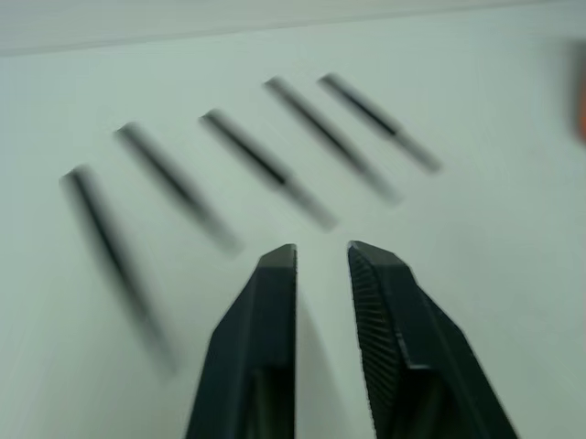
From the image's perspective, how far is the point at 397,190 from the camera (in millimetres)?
167

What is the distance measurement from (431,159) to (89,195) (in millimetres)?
159

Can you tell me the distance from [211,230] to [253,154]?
0.162ft

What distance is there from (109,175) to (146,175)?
0.65 inches

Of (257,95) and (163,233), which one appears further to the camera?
(257,95)

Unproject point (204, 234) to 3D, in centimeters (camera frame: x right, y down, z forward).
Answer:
(-3.4, 0.6, 14.4)

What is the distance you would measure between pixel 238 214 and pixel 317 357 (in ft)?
0.273

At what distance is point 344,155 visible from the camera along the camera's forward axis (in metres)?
0.180

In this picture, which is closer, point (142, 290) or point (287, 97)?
point (142, 290)

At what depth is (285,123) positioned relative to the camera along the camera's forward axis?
193 mm

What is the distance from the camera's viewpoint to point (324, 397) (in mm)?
68

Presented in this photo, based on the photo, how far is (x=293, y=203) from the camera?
15.8 cm

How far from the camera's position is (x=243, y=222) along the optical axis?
150mm

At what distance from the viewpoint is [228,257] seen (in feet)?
0.449

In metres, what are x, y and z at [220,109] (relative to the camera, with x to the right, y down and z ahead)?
(-0.038, -0.060, 0.198)

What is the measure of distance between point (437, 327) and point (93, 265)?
0.119 meters

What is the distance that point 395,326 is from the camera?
0.064 metres

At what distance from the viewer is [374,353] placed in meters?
0.073

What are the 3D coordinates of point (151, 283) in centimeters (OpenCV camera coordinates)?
(-4.9, 2.3, 12.8)

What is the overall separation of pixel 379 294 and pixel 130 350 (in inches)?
3.20

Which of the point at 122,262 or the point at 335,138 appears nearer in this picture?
the point at 122,262
